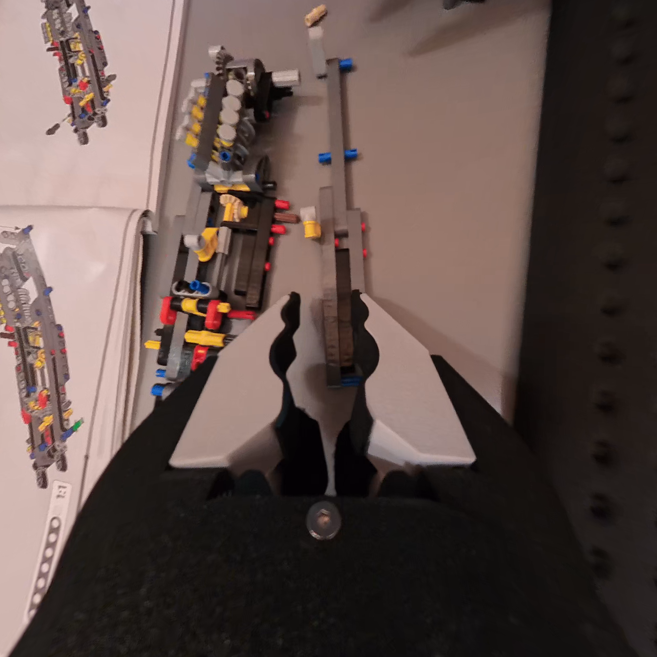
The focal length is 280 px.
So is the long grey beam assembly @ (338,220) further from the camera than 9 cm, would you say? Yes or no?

yes

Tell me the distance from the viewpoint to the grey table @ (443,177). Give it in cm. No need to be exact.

16 cm from the camera.

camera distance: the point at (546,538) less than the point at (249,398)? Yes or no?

yes

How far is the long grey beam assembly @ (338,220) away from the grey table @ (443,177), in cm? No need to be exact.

7 cm

